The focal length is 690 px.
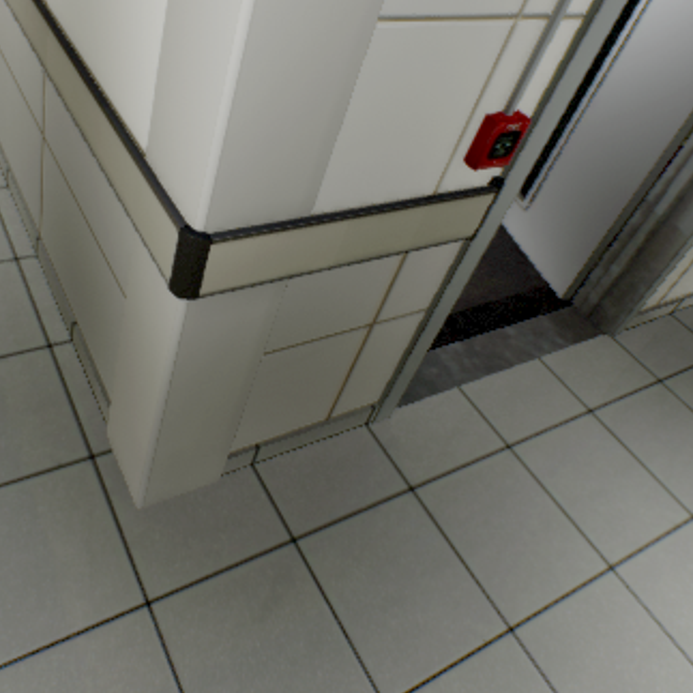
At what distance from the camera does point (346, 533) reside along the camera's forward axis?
94.9 inches

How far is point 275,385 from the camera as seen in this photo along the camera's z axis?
7.06 feet

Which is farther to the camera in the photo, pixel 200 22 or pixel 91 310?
pixel 91 310

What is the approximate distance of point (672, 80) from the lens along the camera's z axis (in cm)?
296

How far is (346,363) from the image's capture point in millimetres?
2310

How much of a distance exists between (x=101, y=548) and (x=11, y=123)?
183cm

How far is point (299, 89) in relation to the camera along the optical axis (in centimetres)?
126

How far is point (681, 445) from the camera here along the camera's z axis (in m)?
3.22

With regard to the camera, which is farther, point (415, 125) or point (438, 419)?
point (438, 419)

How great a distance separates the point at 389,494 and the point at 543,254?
175 cm

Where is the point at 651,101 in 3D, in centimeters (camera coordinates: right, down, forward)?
(128, -107, 306)

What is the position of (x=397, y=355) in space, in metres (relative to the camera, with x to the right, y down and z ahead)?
(0.16, 0.01, 2.48)

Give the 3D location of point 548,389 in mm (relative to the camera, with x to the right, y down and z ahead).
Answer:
(832, 151, 3193)

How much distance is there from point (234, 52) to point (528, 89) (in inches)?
35.4

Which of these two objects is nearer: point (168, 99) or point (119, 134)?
point (168, 99)

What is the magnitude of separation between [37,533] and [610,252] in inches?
108

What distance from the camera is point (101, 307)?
2159mm

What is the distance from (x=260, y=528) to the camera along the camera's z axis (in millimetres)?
2310

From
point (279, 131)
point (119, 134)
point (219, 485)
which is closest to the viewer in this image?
point (279, 131)

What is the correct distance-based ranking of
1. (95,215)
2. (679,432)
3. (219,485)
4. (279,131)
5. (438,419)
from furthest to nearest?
(679,432), (438,419), (219,485), (95,215), (279,131)

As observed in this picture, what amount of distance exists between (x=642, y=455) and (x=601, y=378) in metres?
0.39

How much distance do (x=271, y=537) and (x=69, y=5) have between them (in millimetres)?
1765

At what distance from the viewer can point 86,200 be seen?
2.06 metres
